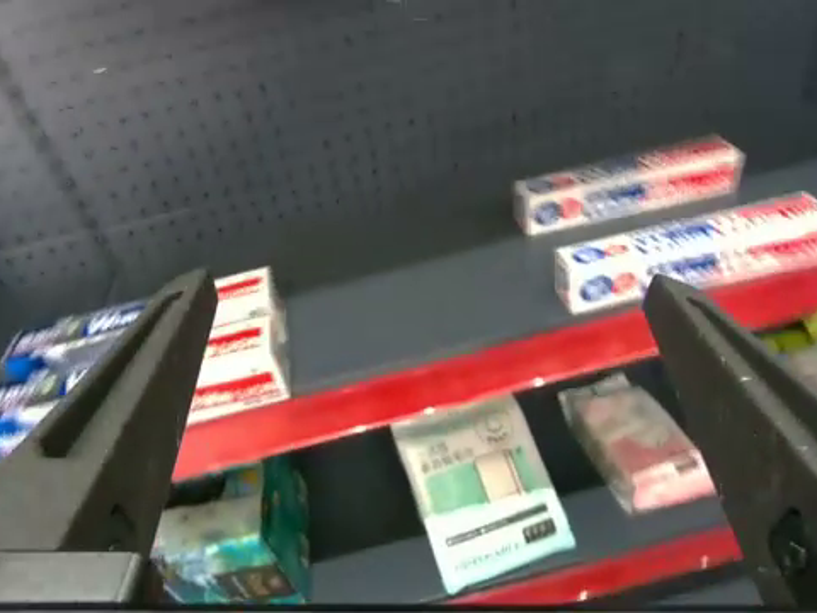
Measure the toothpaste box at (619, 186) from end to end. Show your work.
Real span ≈ 21.4 cm
Endpoints: (516, 209), (742, 160)
Apparent span = sqrt((742 - 516)^2 + (209 - 160)^2) = 231 px
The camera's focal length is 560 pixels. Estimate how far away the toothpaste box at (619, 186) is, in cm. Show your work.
Depth = focal length * real span / apparent span = 560 * 21.4 / 231 = 51.9 cm
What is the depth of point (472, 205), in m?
0.60
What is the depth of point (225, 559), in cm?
59.3
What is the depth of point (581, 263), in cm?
42.8
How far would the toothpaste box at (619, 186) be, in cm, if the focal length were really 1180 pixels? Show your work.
Depth = focal length * real span / apparent span = 1180 * 21.4 / 231 = 109.3 cm
